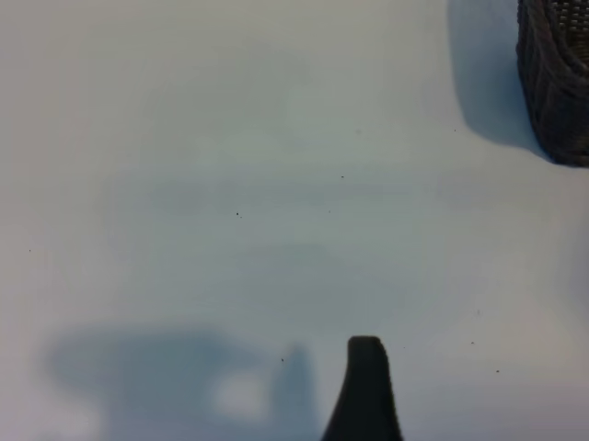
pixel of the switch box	Not in frame.
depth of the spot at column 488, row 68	0.31 m.
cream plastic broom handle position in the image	Not found.
